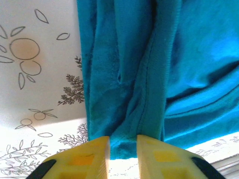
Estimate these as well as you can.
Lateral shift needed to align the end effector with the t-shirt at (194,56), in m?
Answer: 0.042 m right
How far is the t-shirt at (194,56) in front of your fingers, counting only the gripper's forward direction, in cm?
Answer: Approx. 1.6 cm
